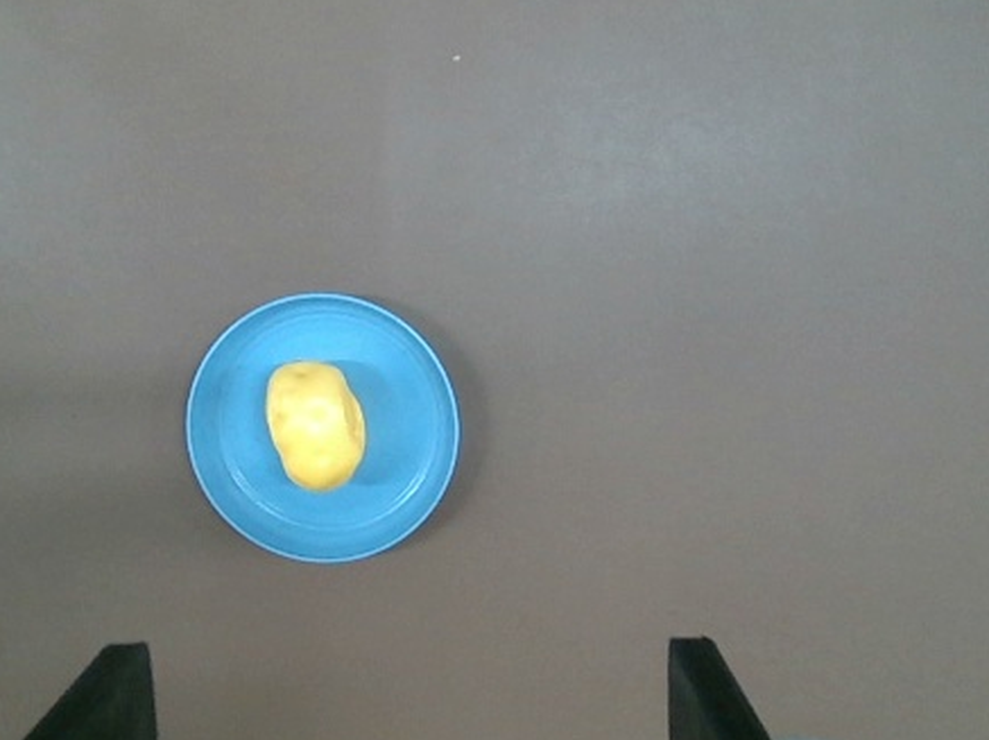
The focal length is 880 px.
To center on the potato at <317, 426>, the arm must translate left.
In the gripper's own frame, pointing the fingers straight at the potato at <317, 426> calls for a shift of 8.8 cm left and 5.2 cm down.
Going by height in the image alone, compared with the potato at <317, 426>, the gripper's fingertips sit lower.
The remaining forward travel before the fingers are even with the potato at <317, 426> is 43.1 cm.
